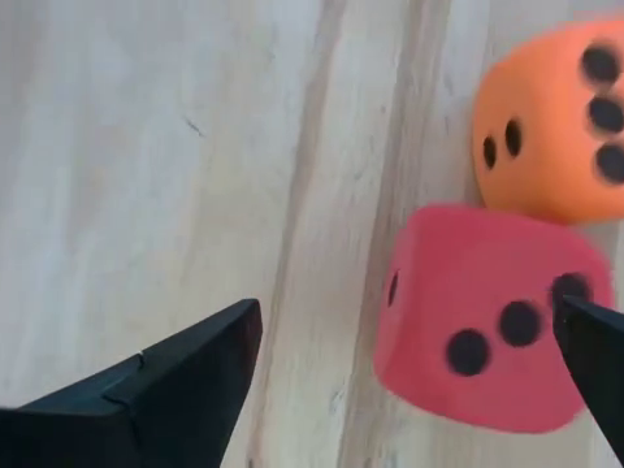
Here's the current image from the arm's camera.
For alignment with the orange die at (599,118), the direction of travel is right.
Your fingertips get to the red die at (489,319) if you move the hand 3.4 centimetres to the right, 2.4 centimetres down and 3.7 centimetres forward.
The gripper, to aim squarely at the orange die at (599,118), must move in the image up.
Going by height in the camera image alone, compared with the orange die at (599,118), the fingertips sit lower.
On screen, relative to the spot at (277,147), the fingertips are lower.
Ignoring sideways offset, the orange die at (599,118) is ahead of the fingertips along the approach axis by 7.2 centimetres.
